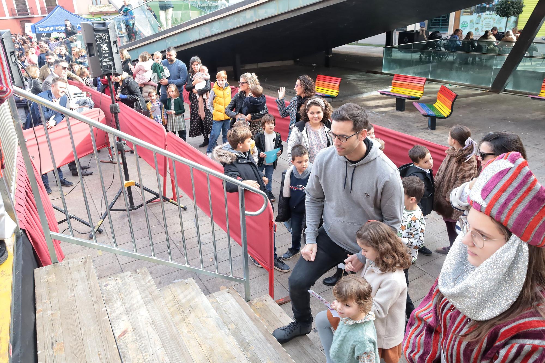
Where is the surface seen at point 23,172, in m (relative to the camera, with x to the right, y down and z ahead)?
(-2.23, -0.08, 3.52)

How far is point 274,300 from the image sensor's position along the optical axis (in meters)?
3.84

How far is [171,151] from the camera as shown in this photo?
5.78 metres

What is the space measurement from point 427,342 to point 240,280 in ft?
7.68

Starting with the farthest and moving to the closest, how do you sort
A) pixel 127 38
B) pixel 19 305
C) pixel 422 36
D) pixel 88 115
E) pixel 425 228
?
pixel 422 36, pixel 127 38, pixel 88 115, pixel 425 228, pixel 19 305

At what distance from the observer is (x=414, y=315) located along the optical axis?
1766 mm

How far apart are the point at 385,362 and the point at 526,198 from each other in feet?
6.41

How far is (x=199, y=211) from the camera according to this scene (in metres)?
6.05

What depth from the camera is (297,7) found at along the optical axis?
37.6ft

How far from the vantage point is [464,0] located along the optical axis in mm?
12867

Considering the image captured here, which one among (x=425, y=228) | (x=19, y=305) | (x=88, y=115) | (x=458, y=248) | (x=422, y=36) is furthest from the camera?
(x=422, y=36)

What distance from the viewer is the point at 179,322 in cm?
296

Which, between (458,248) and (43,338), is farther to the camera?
(43,338)

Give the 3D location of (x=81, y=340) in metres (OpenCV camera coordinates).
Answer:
(-1.19, 0.99, 2.44)

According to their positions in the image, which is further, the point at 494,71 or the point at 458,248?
the point at 494,71

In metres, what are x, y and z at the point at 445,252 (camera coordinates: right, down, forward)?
(2.07, 0.85, 4.68)

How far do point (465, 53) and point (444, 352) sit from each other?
1325 centimetres

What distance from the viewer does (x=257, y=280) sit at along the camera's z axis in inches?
173

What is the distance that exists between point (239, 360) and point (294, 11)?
436 inches

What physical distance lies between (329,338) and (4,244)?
89.0 inches

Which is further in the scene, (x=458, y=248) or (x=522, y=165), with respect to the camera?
(x=458, y=248)

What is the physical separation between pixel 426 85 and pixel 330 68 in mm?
5970

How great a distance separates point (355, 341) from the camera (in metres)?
2.41
